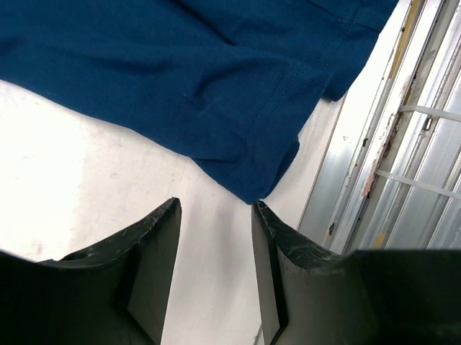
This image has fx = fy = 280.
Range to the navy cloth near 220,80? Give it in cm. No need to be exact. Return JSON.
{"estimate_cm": 17}
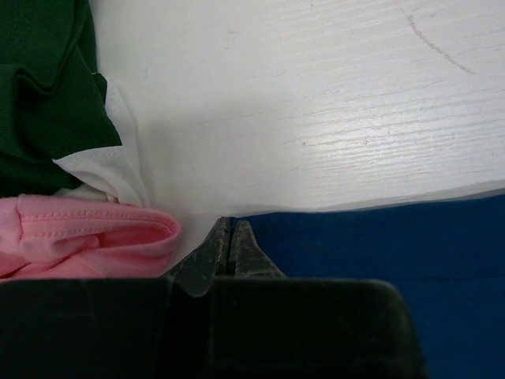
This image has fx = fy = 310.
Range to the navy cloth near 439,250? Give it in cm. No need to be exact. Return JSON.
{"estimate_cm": 15}
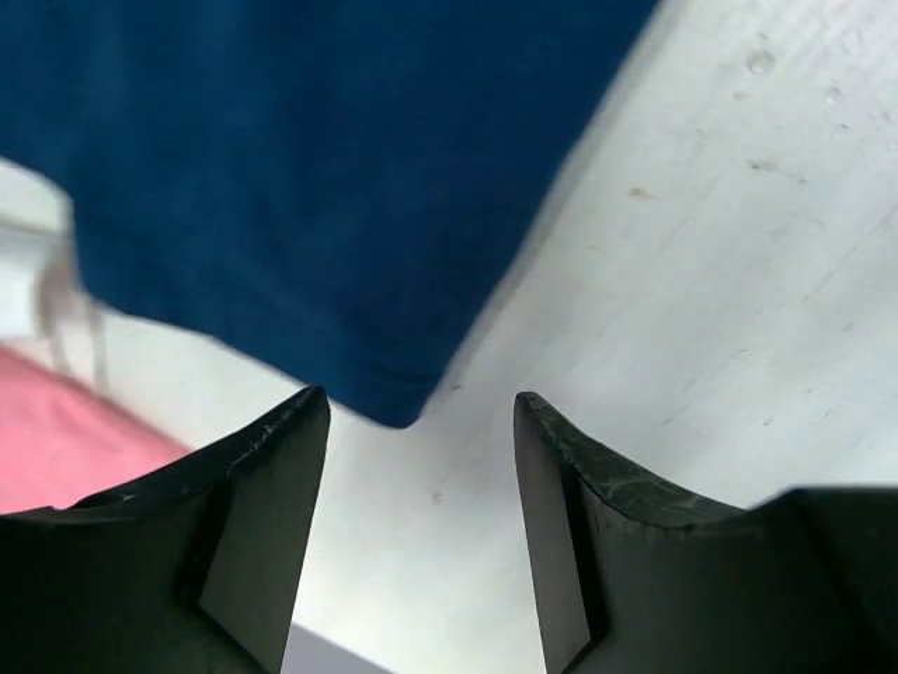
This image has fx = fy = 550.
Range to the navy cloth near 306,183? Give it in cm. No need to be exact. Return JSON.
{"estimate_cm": 15}
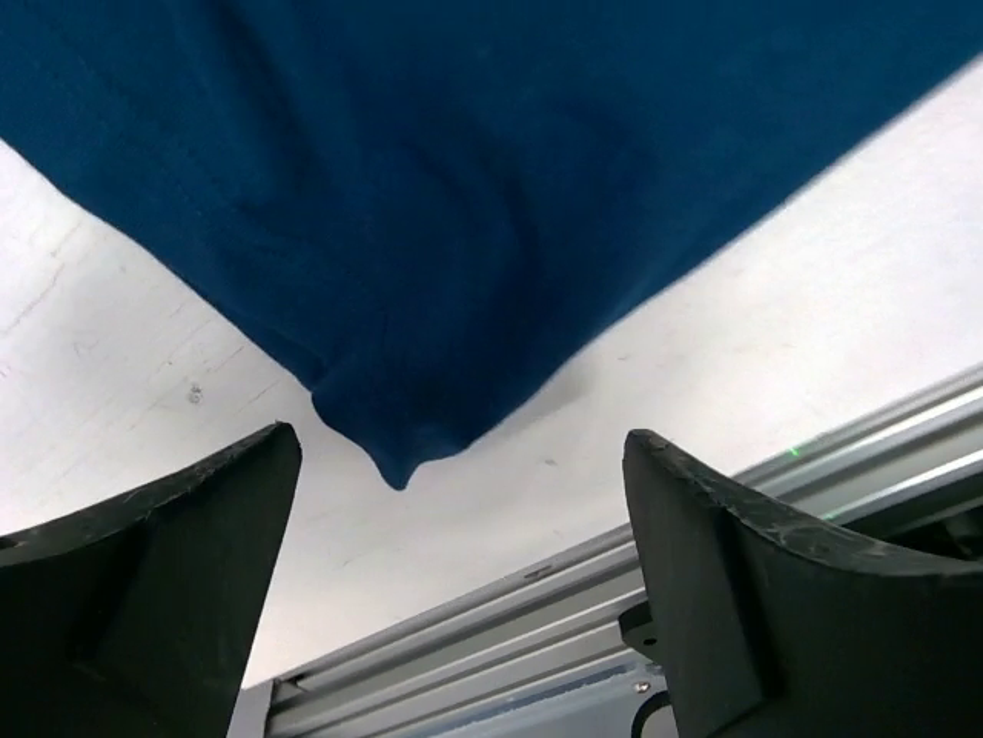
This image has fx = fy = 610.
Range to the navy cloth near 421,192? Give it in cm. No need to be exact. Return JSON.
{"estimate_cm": 13}
